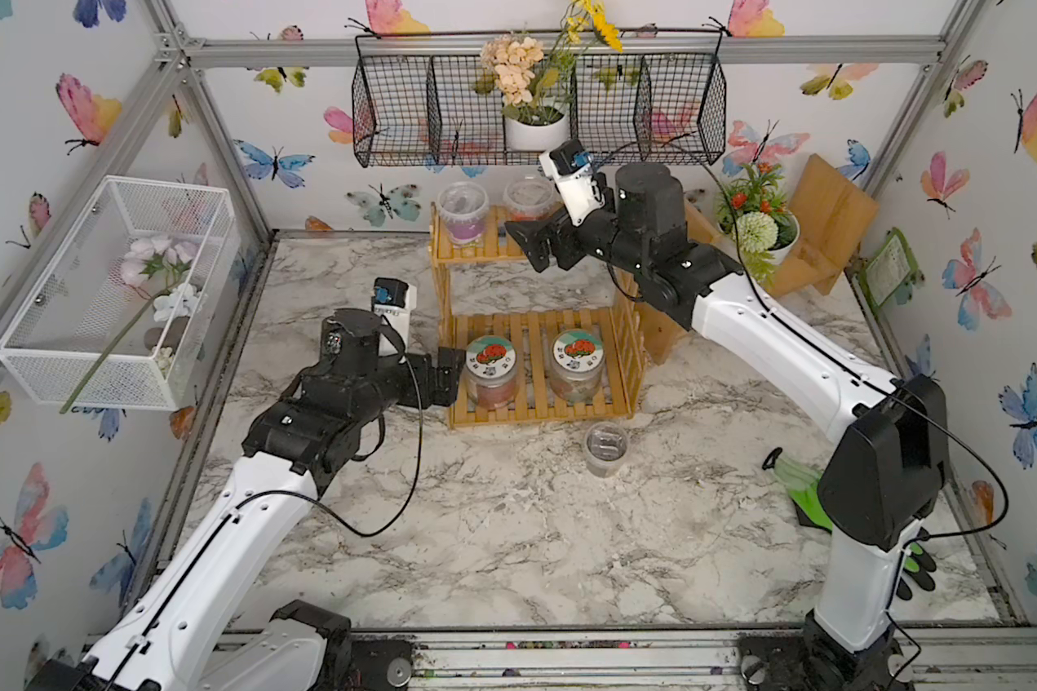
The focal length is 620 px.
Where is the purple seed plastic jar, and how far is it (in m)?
(463, 205), 0.799 m
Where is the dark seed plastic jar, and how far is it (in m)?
(606, 444), 0.888 m
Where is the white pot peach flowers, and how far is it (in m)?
(534, 84), 0.878 m
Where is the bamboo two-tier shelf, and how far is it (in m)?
(573, 364), 0.918 m
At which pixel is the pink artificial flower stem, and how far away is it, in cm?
(157, 264), 75.9 cm
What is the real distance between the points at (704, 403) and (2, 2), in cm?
105.5
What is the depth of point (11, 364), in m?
0.59
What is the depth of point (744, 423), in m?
0.97
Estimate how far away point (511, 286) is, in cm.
115.4
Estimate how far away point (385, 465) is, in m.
0.93
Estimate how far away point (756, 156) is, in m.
1.12
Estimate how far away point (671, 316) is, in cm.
63.8
